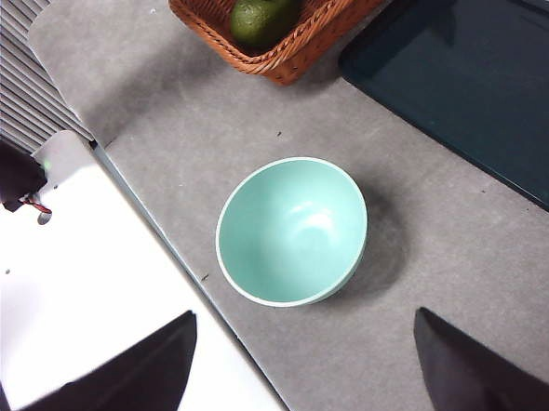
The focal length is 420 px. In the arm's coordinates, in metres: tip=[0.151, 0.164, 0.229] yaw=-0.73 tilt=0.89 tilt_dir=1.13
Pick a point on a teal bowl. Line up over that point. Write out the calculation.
Teal bowl: at (290, 237)
Where the gripper would land: (400, 389)
Error right in the picture ≈ -0.081 m
Error up in the picture ≈ 0.123 m
Picture right, in the arm's axes = (cos(yaw), sin(yaw)) = (cos(-0.73), sin(-0.73)) = (0.745, -0.667)
Picture up, in the arm's axes = (-sin(yaw), cos(yaw)) = (0.667, 0.745)
Move = error right · picture right + error up · picture up = -0.081 · (0.745, -0.667) + 0.123 · (0.667, 0.745) = (0.022, 0.146) m
Goal = tip + move = (0.151, 0.164) + (0.022, 0.146) = (0.173, 0.310) m
Length of the move = √(0.022² + 0.146²) = 0.148 m
Lined up before moving (within 0.02 m)? 0.148 ≥ 0.02, so no
